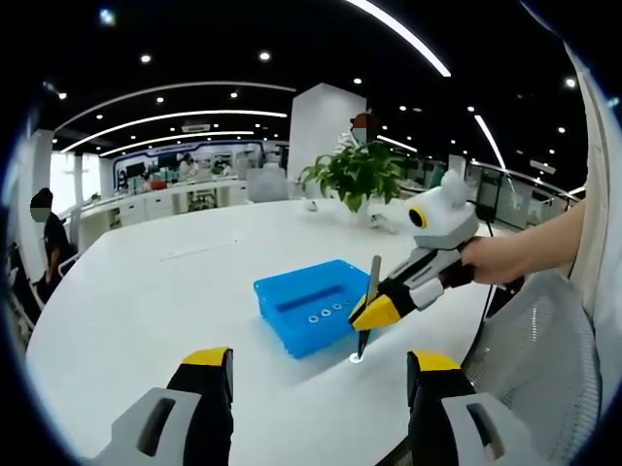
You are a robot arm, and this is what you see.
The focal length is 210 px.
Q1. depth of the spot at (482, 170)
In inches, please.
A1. approx. 152.8 in

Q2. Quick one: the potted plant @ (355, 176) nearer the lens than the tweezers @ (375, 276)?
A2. no

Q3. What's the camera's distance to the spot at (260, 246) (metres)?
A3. approx. 0.544 m

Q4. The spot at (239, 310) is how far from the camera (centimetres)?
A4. approx. 30.0 cm

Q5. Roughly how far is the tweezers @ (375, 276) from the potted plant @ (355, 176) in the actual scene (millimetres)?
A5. approx. 520 mm

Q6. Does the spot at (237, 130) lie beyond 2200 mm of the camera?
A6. yes

